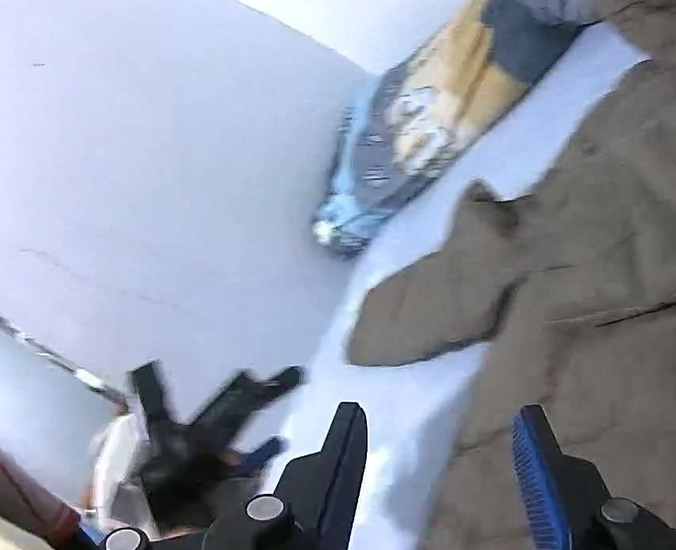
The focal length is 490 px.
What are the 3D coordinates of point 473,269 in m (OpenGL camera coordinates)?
(0.113, 0.005, -0.392)

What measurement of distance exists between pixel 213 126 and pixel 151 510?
3.386 feet

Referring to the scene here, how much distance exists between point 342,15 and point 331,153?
1.346 feet

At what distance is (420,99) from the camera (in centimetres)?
81.8

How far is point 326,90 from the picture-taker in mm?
1308

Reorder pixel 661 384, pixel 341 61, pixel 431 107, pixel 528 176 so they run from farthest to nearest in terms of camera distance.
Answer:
pixel 341 61 → pixel 431 107 → pixel 528 176 → pixel 661 384

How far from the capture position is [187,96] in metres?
1.153

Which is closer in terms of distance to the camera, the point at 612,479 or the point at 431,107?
the point at 612,479

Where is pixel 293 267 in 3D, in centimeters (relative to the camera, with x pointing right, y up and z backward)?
(-10.4, 1.6, -111.6)

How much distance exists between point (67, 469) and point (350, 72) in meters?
2.081

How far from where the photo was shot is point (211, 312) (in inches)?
40.49

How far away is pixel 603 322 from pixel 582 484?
0.172m

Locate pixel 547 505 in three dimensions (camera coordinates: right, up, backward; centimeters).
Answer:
(3.8, -4.4, -7.7)

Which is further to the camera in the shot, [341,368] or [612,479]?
[341,368]

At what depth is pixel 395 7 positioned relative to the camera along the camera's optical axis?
1133 mm

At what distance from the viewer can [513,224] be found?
40.4 cm

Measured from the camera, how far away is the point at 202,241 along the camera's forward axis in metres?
1.066

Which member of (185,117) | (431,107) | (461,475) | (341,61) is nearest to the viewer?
(461,475)

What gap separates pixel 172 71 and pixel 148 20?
220 millimetres

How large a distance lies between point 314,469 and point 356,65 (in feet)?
4.726

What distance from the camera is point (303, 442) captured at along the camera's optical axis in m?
0.792

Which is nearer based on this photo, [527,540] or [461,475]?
[527,540]

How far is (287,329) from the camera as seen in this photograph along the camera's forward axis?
1070mm
